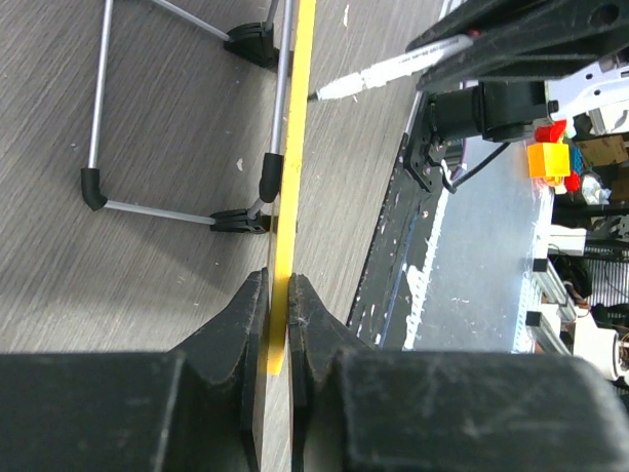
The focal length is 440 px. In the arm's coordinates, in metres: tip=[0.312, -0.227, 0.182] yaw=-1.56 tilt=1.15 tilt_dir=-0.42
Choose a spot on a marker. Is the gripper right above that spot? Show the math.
Marker: pixel (417, 61)
Going straight down, the gripper lands at: (88, 279)
Error right in the image ≈ 0.079 m
Error up in the image ≈ 0.102 m
Image right, in the arm's axes = (cos(yaw), sin(yaw)) = (cos(-1.56), sin(-1.56)) = (0.011, -1.000)
Image up, in the arm's axes = (-sin(yaw), cos(yaw)) = (1.000, 0.011)
Move = error right · image right + error up · image up = 0.079 · (0.011, -1.000) + 0.102 · (1.000, 0.011) = (0.103, -0.078) m
Target = tip + move = (0.312, -0.227) + (0.103, -0.078) = (0.415, -0.305) m
Distance to move = √(0.103² + (-0.078)²) = 0.129 m
Lined up (within 0.02 m)? 0.129 ≥ 0.02, so no
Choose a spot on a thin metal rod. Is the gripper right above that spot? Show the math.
Thin metal rod: pixel (220, 35)
Going straight down, the gripper lands at: (88, 279)
Error right in the image ≈ 0.088 m
Error up in the image ≈ 0.190 m
Image right, in the arm's axes = (cos(yaw), sin(yaw)) = (cos(-1.56), sin(-1.56)) = (0.011, -1.000)
Image up, in the arm's axes = (-sin(yaw), cos(yaw)) = (1.000, 0.011)
Move = error right · image right + error up · image up = 0.088 · (0.011, -1.000) + 0.190 · (1.000, 0.011) = (0.191, -0.086) m
Target = tip + move = (0.312, -0.227) + (0.191, -0.086) = (0.503, -0.313) m
Distance to move = √(0.191² + (-0.086)²) = 0.209 m
Lined up (within 0.02 m)? 0.209 ≥ 0.02, so no
